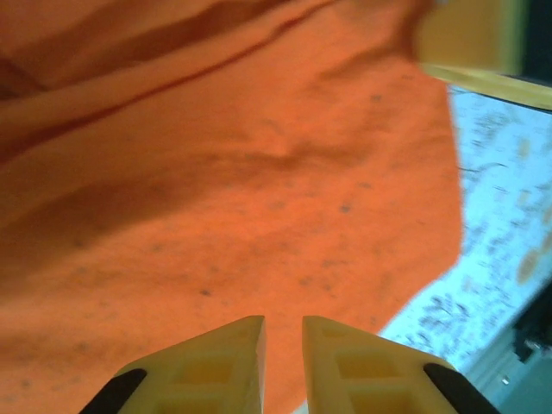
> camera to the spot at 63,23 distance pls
Roughly 9.2 cm.
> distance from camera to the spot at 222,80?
Roughly 11.6 cm.
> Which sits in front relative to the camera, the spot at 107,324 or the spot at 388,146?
The spot at 107,324.
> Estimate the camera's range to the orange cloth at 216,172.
Roughly 12.4 cm.
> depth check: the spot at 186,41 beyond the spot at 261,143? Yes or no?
No.
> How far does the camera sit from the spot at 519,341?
Roughly 37.0 cm.
